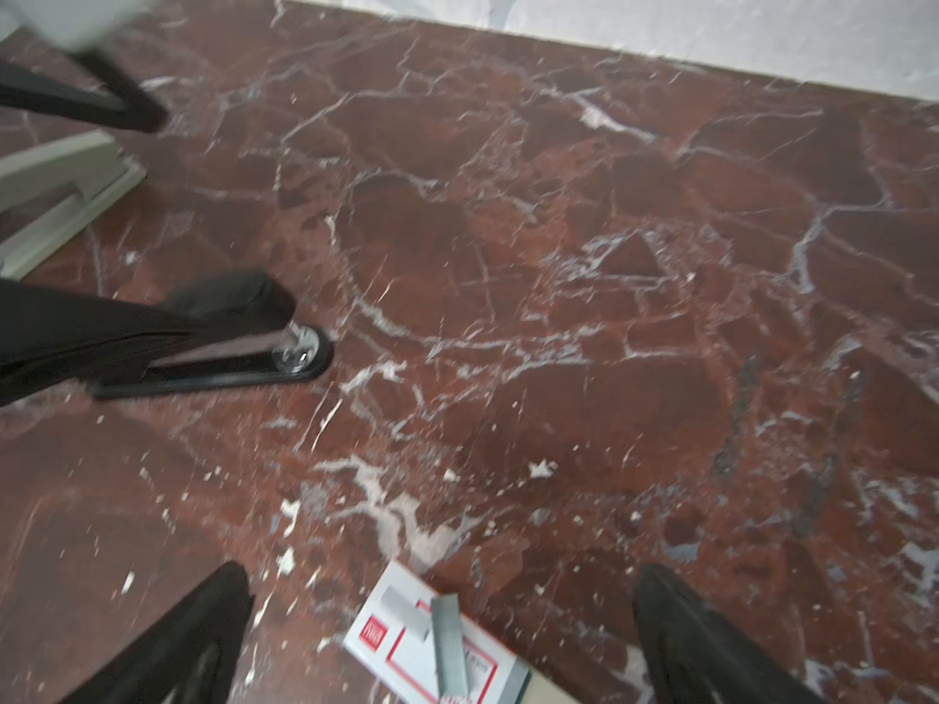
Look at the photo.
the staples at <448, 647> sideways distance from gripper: right by 6mm
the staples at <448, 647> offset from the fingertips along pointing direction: 41mm
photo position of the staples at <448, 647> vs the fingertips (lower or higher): lower
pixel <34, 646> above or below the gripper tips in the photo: below
